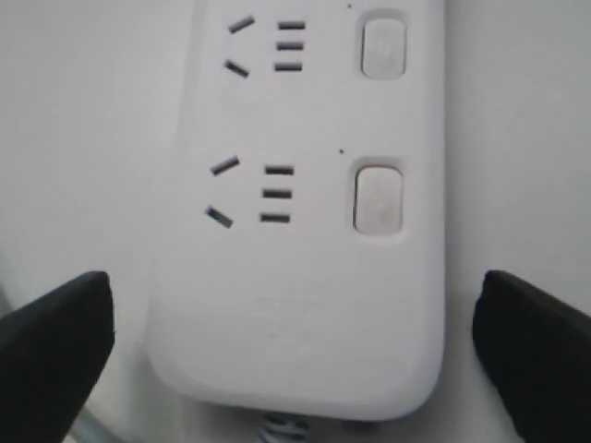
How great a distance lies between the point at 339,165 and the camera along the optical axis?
10.8 centimetres

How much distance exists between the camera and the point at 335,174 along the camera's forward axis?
0.107 metres

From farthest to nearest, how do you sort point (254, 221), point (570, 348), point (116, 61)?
point (116, 61)
point (254, 221)
point (570, 348)

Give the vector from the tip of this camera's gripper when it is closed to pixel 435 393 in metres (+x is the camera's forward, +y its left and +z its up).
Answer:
(0.008, -0.038, -0.022)

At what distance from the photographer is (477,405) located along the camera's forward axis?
0.125 meters

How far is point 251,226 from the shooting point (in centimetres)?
10.6

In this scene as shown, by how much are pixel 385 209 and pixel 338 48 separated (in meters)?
0.043

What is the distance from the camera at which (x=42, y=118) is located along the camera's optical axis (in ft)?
0.539

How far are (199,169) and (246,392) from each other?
52 mm

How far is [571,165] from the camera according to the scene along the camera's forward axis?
0.453 ft

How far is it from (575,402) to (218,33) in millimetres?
114

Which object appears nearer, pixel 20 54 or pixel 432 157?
pixel 432 157

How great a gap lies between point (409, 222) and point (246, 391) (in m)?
0.051

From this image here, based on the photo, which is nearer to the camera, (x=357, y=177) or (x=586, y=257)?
(x=357, y=177)

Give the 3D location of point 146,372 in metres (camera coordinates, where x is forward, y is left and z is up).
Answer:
(0.140, 0.045, -0.052)

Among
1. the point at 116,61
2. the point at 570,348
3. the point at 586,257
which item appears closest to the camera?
the point at 570,348

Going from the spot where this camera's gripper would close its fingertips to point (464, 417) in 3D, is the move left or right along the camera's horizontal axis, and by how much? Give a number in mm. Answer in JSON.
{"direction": "right", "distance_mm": 45}

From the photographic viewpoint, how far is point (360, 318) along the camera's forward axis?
9.9cm

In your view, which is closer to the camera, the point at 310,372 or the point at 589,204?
the point at 310,372

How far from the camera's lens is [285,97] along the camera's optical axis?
0.373 feet

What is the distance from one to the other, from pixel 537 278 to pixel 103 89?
0.507 feet

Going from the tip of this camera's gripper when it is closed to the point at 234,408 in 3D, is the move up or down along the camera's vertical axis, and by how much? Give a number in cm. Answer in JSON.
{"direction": "down", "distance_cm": 2.7}

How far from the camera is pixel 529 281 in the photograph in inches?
5.22

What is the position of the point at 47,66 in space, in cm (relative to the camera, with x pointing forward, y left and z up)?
(16.9, 9.1, 4.9)

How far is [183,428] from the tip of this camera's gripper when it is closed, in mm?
51

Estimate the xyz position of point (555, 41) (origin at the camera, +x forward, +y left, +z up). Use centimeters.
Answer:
(14.7, -8.3, 5.1)

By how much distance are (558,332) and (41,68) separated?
181 millimetres
